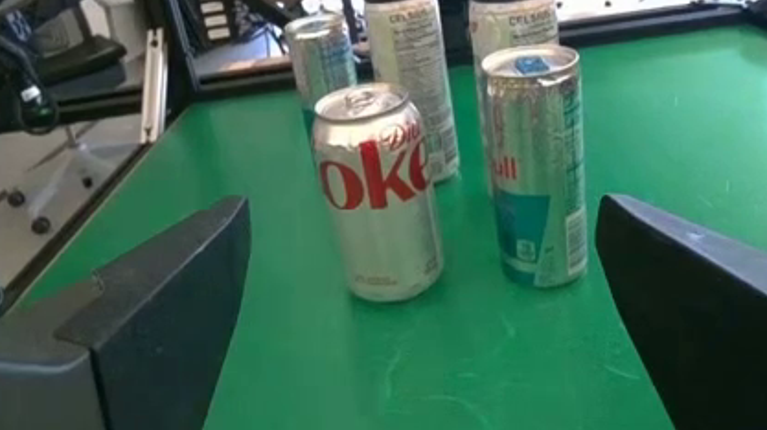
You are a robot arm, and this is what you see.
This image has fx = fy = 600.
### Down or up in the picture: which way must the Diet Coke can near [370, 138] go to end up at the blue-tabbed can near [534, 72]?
up

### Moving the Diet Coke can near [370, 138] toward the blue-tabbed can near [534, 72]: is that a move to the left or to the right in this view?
right

